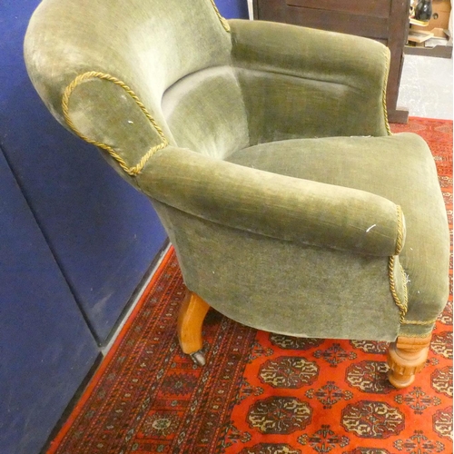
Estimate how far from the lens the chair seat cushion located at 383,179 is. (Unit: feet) 5 ft
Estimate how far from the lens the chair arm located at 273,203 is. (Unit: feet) 4 ft
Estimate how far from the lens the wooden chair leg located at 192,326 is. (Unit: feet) 5 ft
